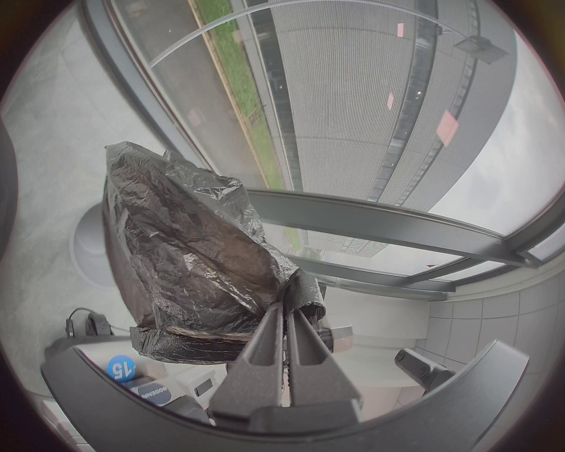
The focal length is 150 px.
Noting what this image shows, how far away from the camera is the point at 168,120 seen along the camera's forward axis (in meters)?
0.414

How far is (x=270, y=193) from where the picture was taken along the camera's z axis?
80.7 cm

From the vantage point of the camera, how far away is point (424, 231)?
1.790ft

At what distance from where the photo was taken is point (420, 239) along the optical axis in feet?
1.766

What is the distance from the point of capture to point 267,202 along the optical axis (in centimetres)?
78.7

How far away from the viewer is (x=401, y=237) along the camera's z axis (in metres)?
0.567

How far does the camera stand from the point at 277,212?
2.482 ft

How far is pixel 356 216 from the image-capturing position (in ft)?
2.191
